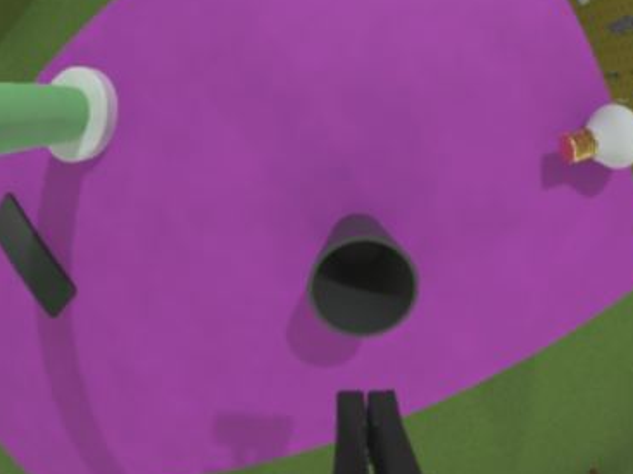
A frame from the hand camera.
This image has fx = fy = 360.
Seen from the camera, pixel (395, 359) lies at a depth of 337 millimetres.
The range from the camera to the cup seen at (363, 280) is 281 millimetres.
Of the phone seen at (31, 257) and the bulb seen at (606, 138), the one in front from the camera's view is the bulb.
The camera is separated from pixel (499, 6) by 237 millimetres.
